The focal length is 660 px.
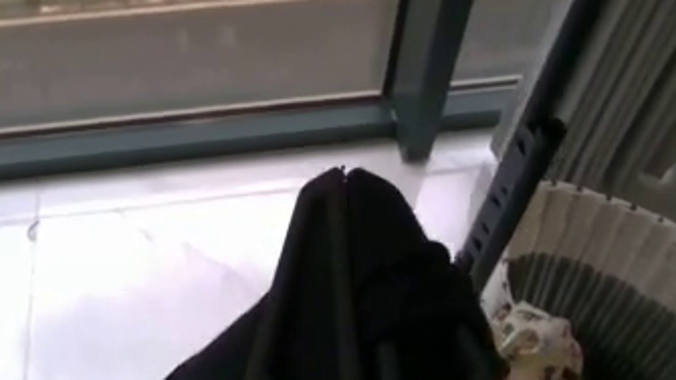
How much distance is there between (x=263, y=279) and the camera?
4.356 feet

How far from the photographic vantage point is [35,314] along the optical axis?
123.0 centimetres

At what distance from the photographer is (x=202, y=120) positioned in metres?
1.52

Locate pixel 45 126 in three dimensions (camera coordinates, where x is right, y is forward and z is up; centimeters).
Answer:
(-66.8, 144.7, 14.3)

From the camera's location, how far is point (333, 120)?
5.143 feet

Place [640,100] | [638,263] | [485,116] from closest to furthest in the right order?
[638,263] < [640,100] < [485,116]

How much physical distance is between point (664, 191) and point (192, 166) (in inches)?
43.67

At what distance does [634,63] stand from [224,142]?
2.804 feet

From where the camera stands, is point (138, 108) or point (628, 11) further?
point (138, 108)

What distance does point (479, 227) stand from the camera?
73.1 centimetres

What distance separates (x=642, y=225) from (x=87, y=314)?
97.8 cm

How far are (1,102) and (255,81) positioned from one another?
21.89 inches

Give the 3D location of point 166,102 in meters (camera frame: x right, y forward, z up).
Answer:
(-0.398, 1.486, 0.199)

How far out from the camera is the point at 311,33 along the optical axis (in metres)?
1.44

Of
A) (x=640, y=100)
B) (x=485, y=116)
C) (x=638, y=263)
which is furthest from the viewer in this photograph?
(x=485, y=116)

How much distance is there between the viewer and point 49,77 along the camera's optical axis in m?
1.36

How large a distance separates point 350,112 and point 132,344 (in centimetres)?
73.6

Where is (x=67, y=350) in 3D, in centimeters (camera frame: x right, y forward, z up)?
(-51.1, 119.0, -30.3)

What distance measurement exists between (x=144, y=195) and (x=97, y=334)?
0.35m

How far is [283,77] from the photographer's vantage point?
1.51 m

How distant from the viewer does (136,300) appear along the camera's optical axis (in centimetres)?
127.3

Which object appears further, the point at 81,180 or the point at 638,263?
the point at 81,180
